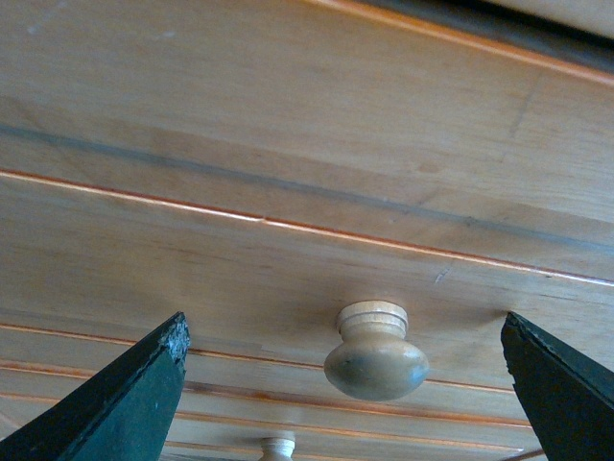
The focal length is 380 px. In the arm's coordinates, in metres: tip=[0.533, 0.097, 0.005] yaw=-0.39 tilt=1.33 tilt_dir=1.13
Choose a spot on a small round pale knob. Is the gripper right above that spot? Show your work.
Small round pale knob: pixel (376, 365)
Where the gripper would land: (337, 320)
Gap right in the picture: about 0.007 m
Gap up in the picture: about -0.014 m
Picture right, in the arm's axes = (cos(yaw), sin(yaw)) = (cos(-0.39), sin(-0.39)) = (0.925, -0.380)
Picture up, in the arm's axes = (-sin(yaw), cos(yaw)) = (0.380, 0.925)
Move = gap right * picture right + gap up * picture up = 0.007 * (0.925, -0.380) + (-0.014) * (0.380, 0.925) = (0.001, -0.016) m
New position = tip + move = (0.533, 0.097) + (0.001, -0.016) = (0.534, 0.081) m
Length of the move = sqrt(0.001^2 + (-0.016)^2) = 0.016 m
Lined up (within 0.02 m)? 0.016 < 0.02, so yes
